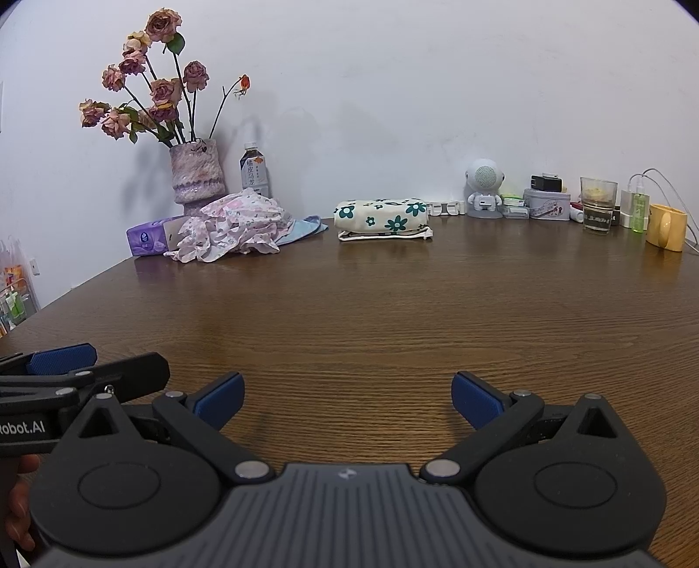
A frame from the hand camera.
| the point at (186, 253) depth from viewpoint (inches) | 21.2 |
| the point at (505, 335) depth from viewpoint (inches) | 9.2 |
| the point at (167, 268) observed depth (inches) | 20.2 |
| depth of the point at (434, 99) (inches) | 24.8 |
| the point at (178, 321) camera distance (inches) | 12.3 |
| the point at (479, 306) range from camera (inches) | 11.2 |
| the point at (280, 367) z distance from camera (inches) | 8.9 |
